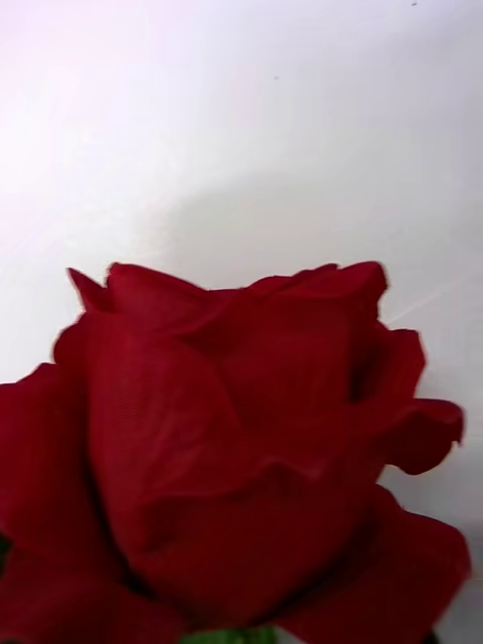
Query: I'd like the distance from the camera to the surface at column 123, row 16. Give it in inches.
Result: It's 5.2 inches away.
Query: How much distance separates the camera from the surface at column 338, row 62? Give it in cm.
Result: 12.0 centimetres or so.
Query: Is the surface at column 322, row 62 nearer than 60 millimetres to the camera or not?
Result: no
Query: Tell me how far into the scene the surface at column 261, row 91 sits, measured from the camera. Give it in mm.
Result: 122 millimetres or so.
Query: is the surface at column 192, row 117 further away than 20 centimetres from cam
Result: no
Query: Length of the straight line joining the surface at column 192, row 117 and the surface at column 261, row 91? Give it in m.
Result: The distance is about 0.023 metres.
